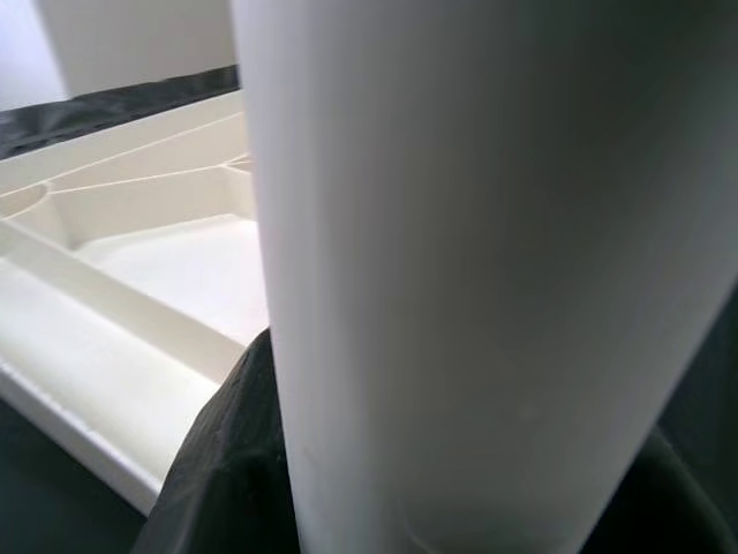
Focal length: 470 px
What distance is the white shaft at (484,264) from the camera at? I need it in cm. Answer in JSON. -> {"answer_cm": 5}
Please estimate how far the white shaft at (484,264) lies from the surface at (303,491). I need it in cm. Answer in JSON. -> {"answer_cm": 4}
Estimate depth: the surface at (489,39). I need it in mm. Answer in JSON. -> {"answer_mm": 42}
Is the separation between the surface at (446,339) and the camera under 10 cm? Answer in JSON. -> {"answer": true}
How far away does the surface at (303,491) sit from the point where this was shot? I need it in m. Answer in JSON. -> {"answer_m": 0.06}
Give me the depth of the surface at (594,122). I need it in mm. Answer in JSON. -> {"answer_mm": 45}
